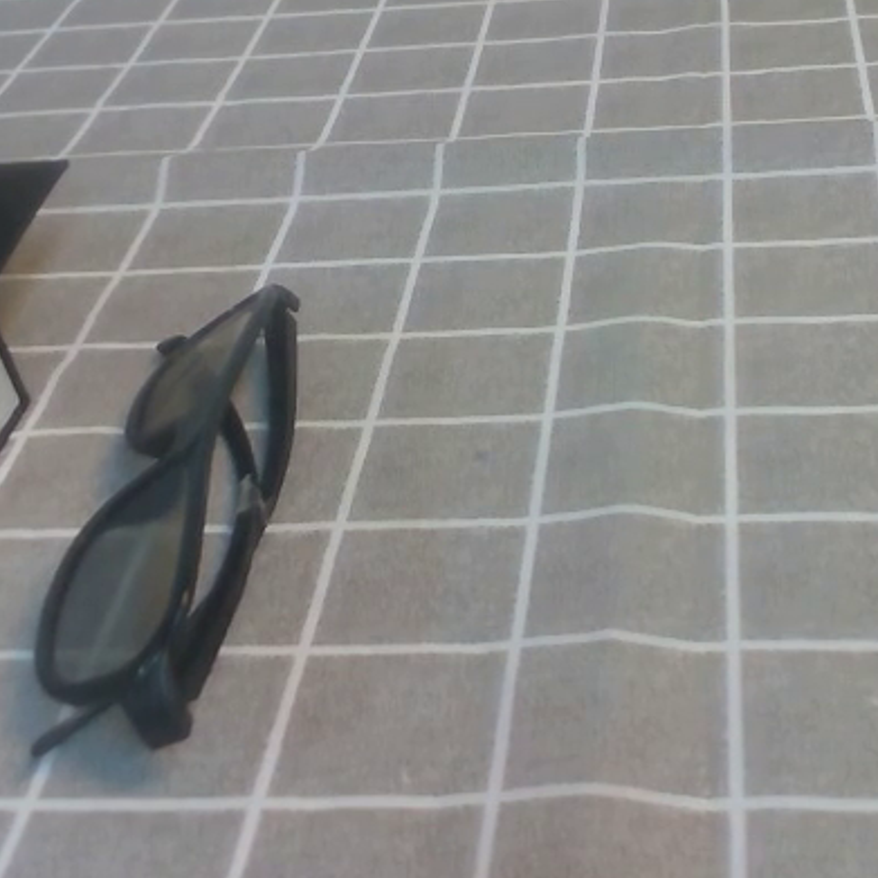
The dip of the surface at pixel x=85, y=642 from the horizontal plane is 15 deg.
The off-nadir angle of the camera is 50 deg.
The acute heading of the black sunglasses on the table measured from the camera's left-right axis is 82 deg.
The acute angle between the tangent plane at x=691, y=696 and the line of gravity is 90 deg.
